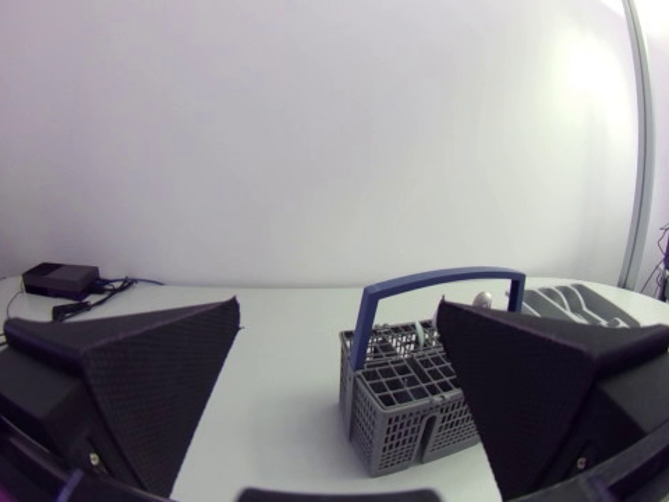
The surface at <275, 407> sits 15.5in from the camera.
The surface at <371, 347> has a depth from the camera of 13.6in.
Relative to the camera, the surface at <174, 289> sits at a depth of 28.9in.
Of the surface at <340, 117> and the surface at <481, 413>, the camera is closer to the surface at <481, 413>.
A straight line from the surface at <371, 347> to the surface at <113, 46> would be 36.5in long.
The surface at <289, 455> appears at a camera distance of 12.4in.
